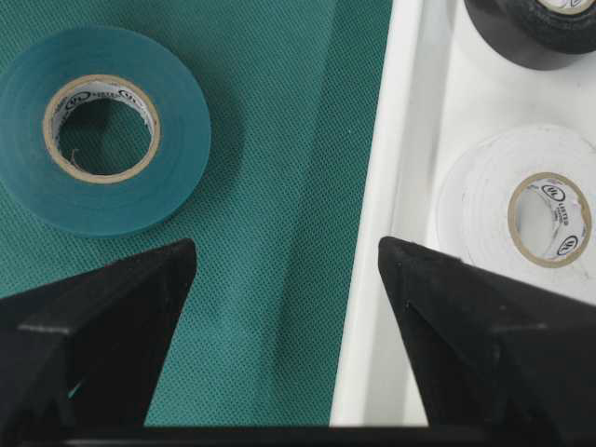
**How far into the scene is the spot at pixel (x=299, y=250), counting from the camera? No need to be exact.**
about 23 cm

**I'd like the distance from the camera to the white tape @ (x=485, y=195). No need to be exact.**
about 23 cm

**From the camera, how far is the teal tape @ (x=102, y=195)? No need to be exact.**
about 20 cm

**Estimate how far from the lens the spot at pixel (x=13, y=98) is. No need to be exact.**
about 19 cm

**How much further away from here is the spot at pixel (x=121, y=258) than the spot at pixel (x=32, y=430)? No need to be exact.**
about 13 cm

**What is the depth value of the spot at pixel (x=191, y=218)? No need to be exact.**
about 22 cm

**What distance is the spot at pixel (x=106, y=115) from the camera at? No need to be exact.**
about 22 cm

